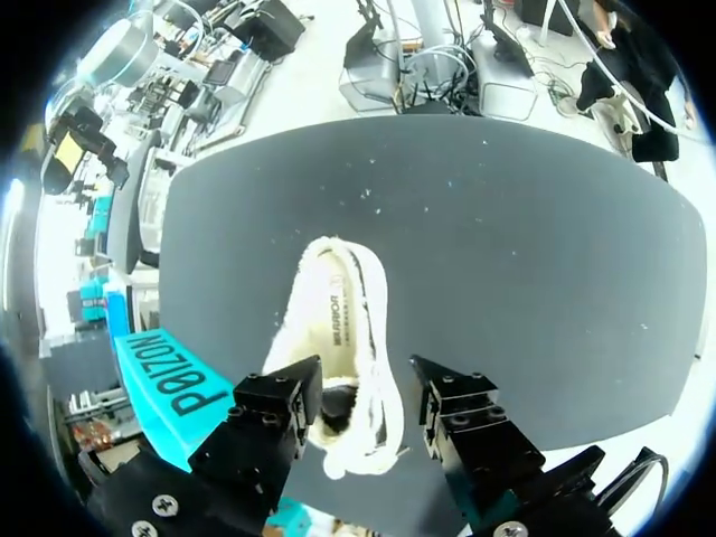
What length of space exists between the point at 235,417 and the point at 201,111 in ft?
7.629

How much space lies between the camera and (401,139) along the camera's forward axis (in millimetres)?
224

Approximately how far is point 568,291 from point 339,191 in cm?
26.7

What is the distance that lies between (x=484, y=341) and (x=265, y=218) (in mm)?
298

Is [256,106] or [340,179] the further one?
[256,106]

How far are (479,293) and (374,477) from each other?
29.0cm

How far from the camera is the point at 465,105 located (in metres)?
0.735

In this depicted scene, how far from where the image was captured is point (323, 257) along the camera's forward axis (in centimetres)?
21.0

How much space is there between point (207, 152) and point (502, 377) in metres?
2.291

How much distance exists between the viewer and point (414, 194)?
8.76 inches

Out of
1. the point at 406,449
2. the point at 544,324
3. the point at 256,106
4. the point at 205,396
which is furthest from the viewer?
the point at 256,106

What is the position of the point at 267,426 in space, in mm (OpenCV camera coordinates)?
(-36, 54, 67)

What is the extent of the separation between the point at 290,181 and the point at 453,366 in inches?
11.27

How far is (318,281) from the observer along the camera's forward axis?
0.211 meters

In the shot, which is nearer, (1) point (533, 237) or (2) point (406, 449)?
(1) point (533, 237)

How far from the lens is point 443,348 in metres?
0.218

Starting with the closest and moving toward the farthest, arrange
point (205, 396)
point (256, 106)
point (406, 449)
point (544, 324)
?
point (544, 324) → point (406, 449) → point (205, 396) → point (256, 106)

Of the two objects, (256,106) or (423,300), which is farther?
(256,106)

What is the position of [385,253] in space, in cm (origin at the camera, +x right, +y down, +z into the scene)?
(1.7, -2.4, 23.5)

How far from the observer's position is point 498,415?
6.5cm

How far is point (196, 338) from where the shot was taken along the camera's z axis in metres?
0.364

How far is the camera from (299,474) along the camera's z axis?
0.296 metres

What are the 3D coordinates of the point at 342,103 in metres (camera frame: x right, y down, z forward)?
(-0.139, -0.945, 1.026)
